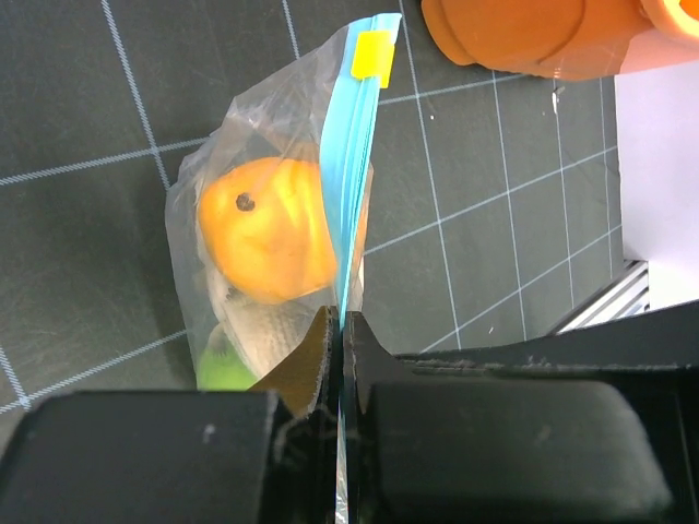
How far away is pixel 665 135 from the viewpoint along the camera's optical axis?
1.817 feet

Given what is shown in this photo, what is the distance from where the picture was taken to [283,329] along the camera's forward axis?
0.179 metres

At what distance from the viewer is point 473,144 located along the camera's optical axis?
0.399 metres

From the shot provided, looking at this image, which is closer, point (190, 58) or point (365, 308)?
point (190, 58)

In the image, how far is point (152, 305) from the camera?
25.3 centimetres

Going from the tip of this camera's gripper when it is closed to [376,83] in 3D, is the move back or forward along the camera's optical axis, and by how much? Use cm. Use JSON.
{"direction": "back", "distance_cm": 2.8}

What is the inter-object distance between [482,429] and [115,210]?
0.251 metres

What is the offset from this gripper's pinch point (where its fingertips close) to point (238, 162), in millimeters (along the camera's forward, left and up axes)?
(26, 42, 60)

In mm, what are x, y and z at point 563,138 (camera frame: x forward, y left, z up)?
(486, -243, 144)

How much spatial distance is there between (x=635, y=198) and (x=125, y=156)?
0.650 meters

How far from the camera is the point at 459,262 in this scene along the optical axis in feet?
1.330

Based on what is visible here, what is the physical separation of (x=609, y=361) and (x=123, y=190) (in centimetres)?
24.2

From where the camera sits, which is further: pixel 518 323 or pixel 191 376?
pixel 518 323

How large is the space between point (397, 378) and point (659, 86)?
2.113 feet

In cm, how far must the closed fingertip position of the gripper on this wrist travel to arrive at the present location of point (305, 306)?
2.4

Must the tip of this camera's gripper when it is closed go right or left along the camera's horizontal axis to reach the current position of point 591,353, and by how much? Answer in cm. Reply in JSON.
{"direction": "right", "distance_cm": 7.3}

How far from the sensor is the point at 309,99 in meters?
0.147

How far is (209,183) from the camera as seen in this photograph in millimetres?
178

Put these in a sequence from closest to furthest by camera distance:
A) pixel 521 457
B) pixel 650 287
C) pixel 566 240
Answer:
pixel 521 457 < pixel 566 240 < pixel 650 287

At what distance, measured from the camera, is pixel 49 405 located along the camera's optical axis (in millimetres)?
33

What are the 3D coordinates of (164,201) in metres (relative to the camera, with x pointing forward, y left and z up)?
(0.250, 0.109, 0.037)

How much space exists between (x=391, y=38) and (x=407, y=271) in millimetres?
258

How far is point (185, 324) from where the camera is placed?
0.264 meters

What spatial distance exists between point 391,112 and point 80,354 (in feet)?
0.886

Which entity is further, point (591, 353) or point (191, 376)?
point (191, 376)

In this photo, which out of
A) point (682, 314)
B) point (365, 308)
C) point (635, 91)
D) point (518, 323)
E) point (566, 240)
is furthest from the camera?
point (635, 91)

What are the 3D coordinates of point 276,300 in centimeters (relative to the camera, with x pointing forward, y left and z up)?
(17.3, 3.0, -1.5)
